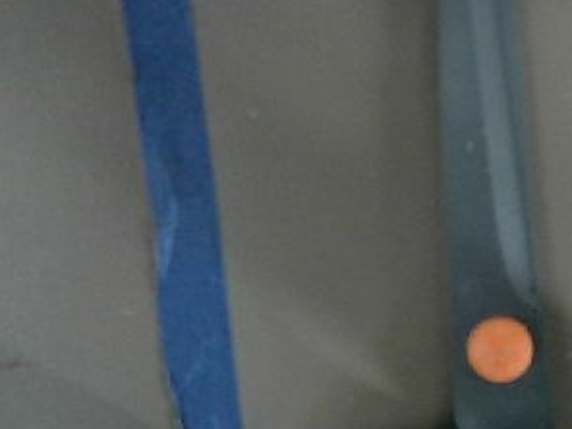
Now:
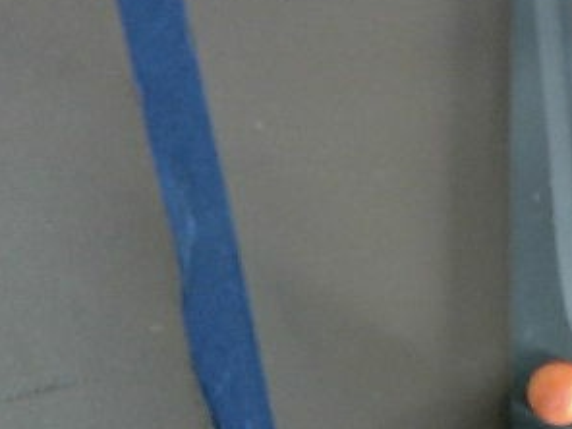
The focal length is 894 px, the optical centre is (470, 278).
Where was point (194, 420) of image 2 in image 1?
[159, 409]
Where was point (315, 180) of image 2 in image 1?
[306, 175]
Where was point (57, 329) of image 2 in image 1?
[24, 304]
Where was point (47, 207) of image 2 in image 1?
[25, 178]
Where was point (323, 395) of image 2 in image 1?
[295, 394]
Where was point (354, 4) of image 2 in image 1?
out of view
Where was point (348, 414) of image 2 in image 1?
[319, 416]
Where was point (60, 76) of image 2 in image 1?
[52, 44]
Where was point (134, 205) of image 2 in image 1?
[116, 184]
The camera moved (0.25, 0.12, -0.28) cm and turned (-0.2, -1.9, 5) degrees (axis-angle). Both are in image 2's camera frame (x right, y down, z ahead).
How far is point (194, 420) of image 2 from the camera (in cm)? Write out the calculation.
In image 1: (159, 409)
Lens distortion: small
Corrected for the turn = (159, 409) rotated by (0.2, 1.9, -5) degrees = (204, 429)
Disparity in x = 204 - 194 = 10 px
Pixels from centre = 204 - 470 = -266 px
Depth = (focal length * move right - pixels from centre * move ahead) / disparity = (894 * 0.25 - (-266) * (-0.28)) / 10 = (223.5 - 74.48) / 10 = 149.02 / 10 = 14.9 cm
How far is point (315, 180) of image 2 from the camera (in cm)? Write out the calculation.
In image 1: (306, 175)
Lens distortion: small
Corrected for the turn = (306, 175) rotated by (0.2, 1.9, -5) degrees = (328, 186)
Disparity in x = 328 - 315 = 13 px
Pixels from centre = 328 - 470 = -142 px
Depth = (focal length * move right - pixels from centre * move ahead) / disparity = (894 * 0.25 - (-142) * (-0.28)) / 13 = (223.5 - 39.76) / 13 = 183.74 / 13 = 14.1 cm
